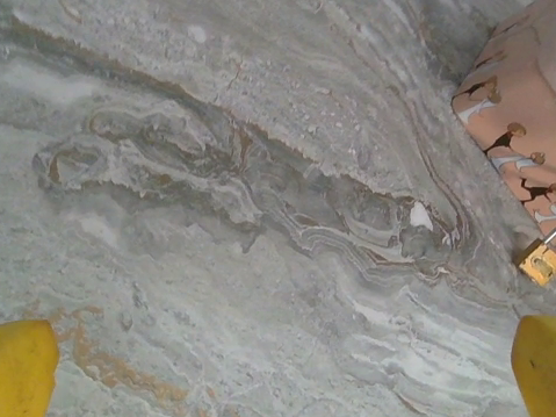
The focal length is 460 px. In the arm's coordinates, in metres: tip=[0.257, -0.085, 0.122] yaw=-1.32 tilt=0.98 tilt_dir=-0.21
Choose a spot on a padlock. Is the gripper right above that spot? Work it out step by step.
Padlock: pixel (541, 261)
Where the gripper would land: (127, 351)
Gap right in the picture ≈ 0.287 m
Gap up in the picture ≈ 0.063 m
Picture right, in the arm's axes = (cos(yaw), sin(yaw)) = (cos(-1.32), sin(-1.32)) = (0.248, -0.969)
Picture up, in the arm's axes = (-sin(yaw), cos(yaw)) = (0.969, 0.248)
Move = gap right × picture right + gap up × picture up = 0.287 × (0.248, -0.969) + 0.063 × (0.969, 0.248) = (0.132, -0.262) m
Goal = tip + move = (0.257, -0.085) + (0.132, -0.262) = (0.389, -0.347) m
Length of the move = √(0.132² + (-0.262)²) = 0.293 m
Lined up (within 0.02 m)? 0.293 ≥ 0.02, so no
